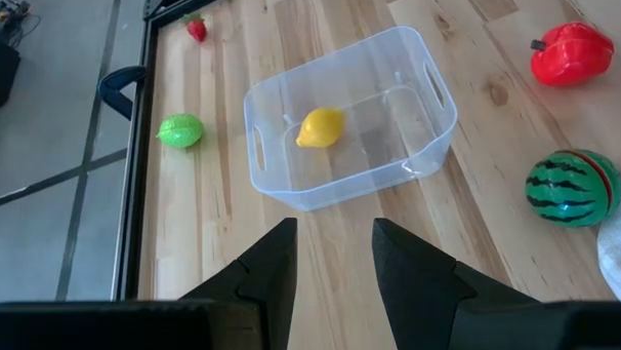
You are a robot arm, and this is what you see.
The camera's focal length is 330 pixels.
distance camera to point (478, 14):
403 mm
distance point (73, 116) to point (320, 15):
2525 mm
point (111, 35) vs point (320, 15) closest:
Point (320, 15)
depth reading for point (73, 116):
2353 mm
depth reading for point (435, 108):
364 mm
proximity winner point (222, 341) vs point (243, 145):
Point (222, 341)
